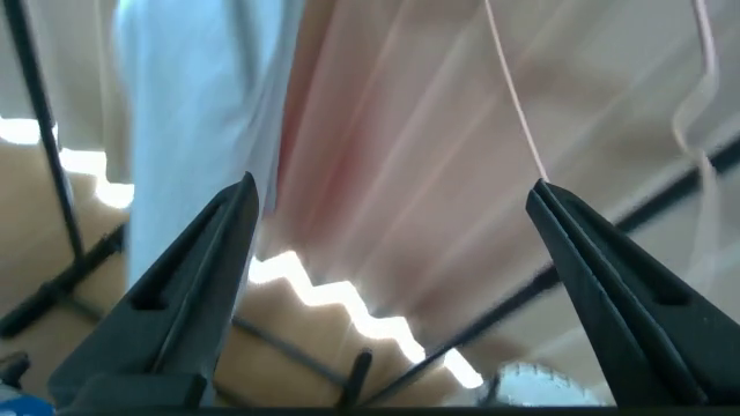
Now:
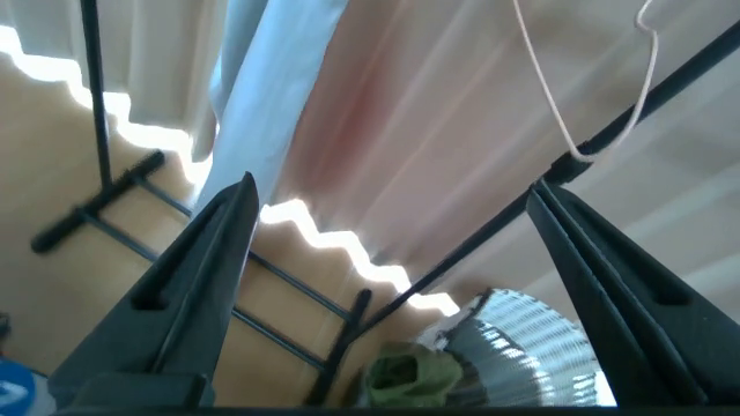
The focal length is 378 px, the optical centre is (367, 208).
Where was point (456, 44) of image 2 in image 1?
[444, 97]
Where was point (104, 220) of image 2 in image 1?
[78, 297]
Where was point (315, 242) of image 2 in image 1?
[309, 298]
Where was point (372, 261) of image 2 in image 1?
[372, 314]
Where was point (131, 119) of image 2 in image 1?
[109, 178]
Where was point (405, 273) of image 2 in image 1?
[408, 326]
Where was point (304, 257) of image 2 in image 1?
[298, 318]
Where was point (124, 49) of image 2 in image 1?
[96, 112]
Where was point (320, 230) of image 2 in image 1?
[315, 283]
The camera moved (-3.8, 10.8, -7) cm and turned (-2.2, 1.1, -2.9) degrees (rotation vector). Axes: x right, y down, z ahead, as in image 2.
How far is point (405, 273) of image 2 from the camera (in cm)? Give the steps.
In image 1: (408, 326)
Lens distortion: small
Corrected for the turn = (408, 326) rotated by (2.2, -1.1, 2.9) degrees = (395, 312)
Shift in y = 312 − 273 = 39 px
Pixels from centre = 312 − 208 = 104 px
Depth = (focal length × move down − pixels from centre × move ahead) / shift = (378 × 10.8 − 104 × (-7)) / 39 = (4082.4 − (-728)) / 39 = 4810.4 / 39 = 123.3 cm
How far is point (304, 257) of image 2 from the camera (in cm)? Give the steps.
In image 1: (298, 318)
Lens distortion: small
Corrected for the turn = (298, 318) rotated by (2.2, -1.1, 2.9) degrees = (286, 299)
Shift in y = 299 − 257 = 42 px
Pixels from centre = 299 − 208 = 91 px
Depth = (focal length × move down − pixels from centre × move ahead) / shift = (378 × 10.8 − 91 × (-7)) / 42 = (4082.4 − (-637)) / 42 = 4719.4 / 42 = 112.4 cm
